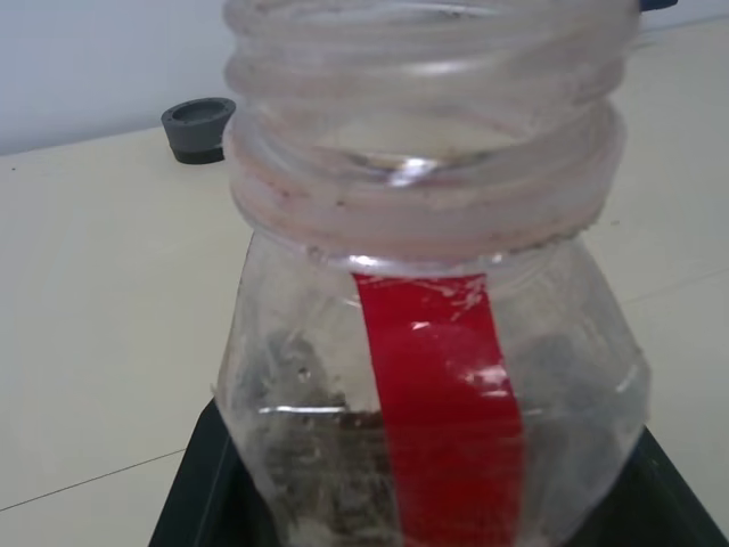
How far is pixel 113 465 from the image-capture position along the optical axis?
0.19 m

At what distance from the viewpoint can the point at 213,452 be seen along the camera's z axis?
0.213 ft

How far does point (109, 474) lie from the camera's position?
0.18 metres

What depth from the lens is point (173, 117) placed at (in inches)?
15.94

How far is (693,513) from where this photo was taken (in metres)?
0.06

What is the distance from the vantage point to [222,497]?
0.06 metres

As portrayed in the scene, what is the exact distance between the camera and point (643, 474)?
2.55 inches

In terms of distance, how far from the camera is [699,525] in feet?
0.20
